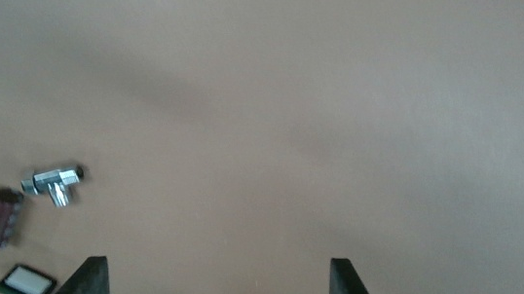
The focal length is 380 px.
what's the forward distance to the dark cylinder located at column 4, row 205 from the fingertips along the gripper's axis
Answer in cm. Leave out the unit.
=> 21.3
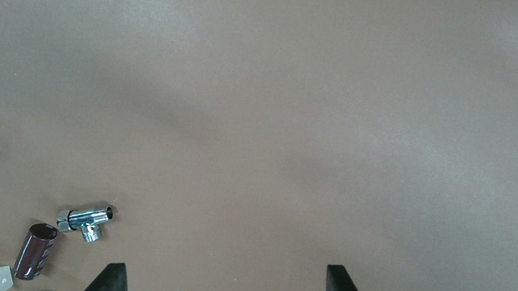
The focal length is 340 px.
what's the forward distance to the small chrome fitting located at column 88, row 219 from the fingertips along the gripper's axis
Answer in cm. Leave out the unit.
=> 21.5
